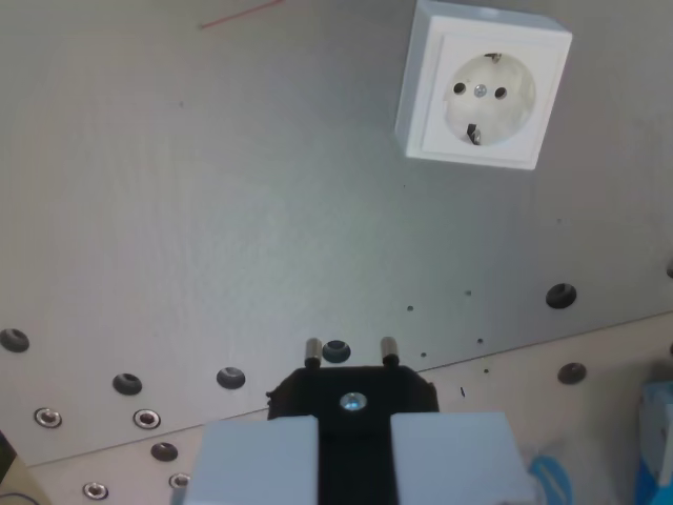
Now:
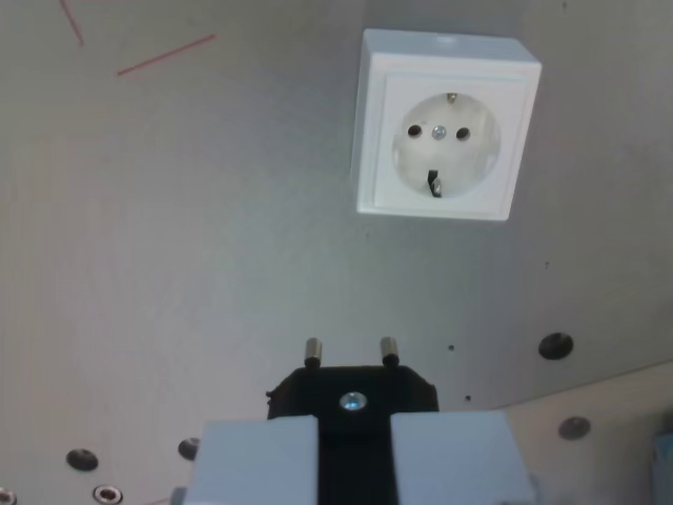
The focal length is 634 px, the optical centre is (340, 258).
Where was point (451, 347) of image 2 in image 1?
[469, 293]
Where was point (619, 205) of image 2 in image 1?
[625, 169]
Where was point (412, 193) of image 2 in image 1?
[456, 140]
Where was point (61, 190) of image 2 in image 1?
[137, 130]
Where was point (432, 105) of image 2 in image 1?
[477, 66]
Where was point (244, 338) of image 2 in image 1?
[286, 275]
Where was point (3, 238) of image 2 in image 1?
[80, 171]
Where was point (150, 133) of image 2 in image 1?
[222, 82]
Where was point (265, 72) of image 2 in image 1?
[328, 32]
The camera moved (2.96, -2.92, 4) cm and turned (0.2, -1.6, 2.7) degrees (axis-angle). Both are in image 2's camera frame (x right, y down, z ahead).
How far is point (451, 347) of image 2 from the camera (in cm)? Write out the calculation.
In image 1: (469, 293)
Lens distortion: small
Without the rotation = (469, 293) rotated by (-0.2, 1.6, -2.7) degrees = (489, 289)
Disparity in y = 289 - 347 = -58 px
Pixels from centre = 289 - 258 = 31 px
Depth = (focal length · move down - pixels from centre · move ahead) / disparity = (634 · (-2.92) - 31 · 4) / (-58) = (-1851.28 - 124) / (-58) = -1975.28 / (-58) = 34.1 cm
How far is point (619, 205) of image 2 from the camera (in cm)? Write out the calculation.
In image 1: (625, 169)
Lens distortion: small
Without the rotation = (625, 169) rotated by (-0.2, 1.6, -2.7) degrees = (642, 156)
Disparity in y = 156 - 205 = -49 px
Pixels from centre = 156 - 258 = -102 px
Depth = (focal length · move down - pixels from centre · move ahead) / disparity = (634 · (-2.92) - (-102) · 4) / (-49) = (-1851.28 - (-408)) / (-49) = -1443.28 / (-49) = 29.5 cm
